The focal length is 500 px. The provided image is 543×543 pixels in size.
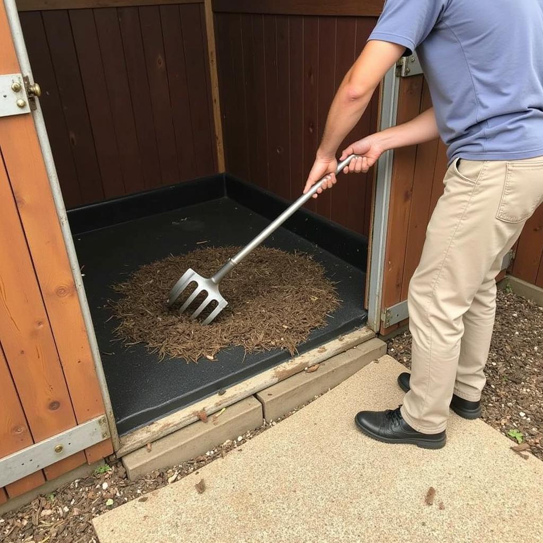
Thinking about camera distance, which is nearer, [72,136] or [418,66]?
[418,66]

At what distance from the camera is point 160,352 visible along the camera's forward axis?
2209 mm

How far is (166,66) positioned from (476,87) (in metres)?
2.53

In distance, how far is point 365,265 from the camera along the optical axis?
2.82 m

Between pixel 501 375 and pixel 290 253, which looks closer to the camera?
pixel 501 375

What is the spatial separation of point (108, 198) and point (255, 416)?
2.12 metres

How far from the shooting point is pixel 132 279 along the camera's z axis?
283 centimetres

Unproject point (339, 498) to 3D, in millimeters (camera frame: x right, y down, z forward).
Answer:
(234, 785, 1736)

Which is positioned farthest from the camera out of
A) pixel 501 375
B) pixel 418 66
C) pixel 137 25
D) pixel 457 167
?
pixel 137 25

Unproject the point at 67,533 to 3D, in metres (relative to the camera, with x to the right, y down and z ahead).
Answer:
(-0.69, 0.88, 1.68)

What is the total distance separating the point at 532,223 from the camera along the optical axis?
2713mm

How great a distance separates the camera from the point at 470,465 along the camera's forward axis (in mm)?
1836

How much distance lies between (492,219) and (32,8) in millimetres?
2764

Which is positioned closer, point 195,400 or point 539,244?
point 195,400

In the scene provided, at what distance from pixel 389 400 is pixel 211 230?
1780 millimetres

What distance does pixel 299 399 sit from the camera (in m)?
2.18

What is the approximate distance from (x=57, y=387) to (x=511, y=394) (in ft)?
5.99

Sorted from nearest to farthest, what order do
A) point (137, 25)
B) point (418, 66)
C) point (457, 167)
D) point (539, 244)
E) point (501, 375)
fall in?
point (457, 167) → point (418, 66) → point (501, 375) → point (539, 244) → point (137, 25)

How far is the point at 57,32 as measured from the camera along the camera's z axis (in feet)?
9.72

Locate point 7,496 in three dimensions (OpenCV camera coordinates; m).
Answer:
(-0.89, 0.76, 1.69)

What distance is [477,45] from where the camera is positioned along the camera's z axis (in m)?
1.36

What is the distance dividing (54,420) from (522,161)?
165 centimetres

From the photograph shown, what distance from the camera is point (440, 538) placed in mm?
1583
